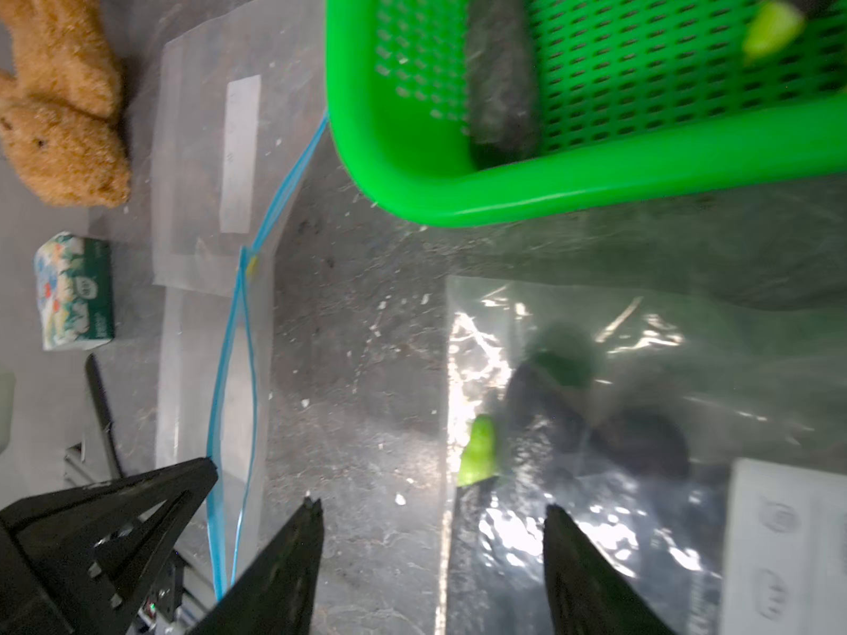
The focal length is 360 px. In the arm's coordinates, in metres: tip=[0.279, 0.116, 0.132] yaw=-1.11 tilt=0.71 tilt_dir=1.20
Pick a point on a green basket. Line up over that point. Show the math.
Green basket: at (629, 153)
Where the gripper would land: (531, 436)
Offset right in the picture: about 0.045 m
Offset up in the picture: about 0.091 m
Picture right, in the arm's axes = (cos(yaw), sin(yaw)) = (cos(-1.11), sin(-1.11)) = (0.445, -0.896)
Picture up, in the arm's axes = (-sin(yaw), cos(yaw)) = (0.896, 0.445)
Move = offset right * picture right + offset up * picture up = 0.045 * (0.445, -0.896) + 0.091 * (0.896, 0.445) = (0.102, 0.000) m
New position = tip + move = (0.279, 0.116) + (0.102, 0.000) = (0.381, 0.116) m
Length of the move = sqrt(0.102^2 + 0.000^2) = 0.102 m
Lined up already (within 0.02 m)? 0.102 >= 0.02, so no
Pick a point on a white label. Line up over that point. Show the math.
White label: at (244, 89)
Where the gripper would land: (531, 436)
Offset right in the picture: about -0.283 m
Offset up in the picture: about 0.266 m
Picture right, in the arm's axes = (cos(yaw), sin(yaw)) = (cos(-1.11), sin(-1.11)) = (0.445, -0.896)
Picture up, in the arm's axes = (-sin(yaw), cos(yaw)) = (0.896, 0.445)
Move = offset right * picture right + offset up * picture up = -0.283 * (0.445, -0.896) + 0.266 * (0.896, 0.445) = (0.112, 0.372) m
New position = tip + move = (0.279, 0.116) + (0.112, 0.372) = (0.391, 0.488) m
Length of the move = sqrt(0.112^2 + 0.372^2) = 0.388 m
Lined up already (within 0.02 m)? 0.388 >= 0.02, so no
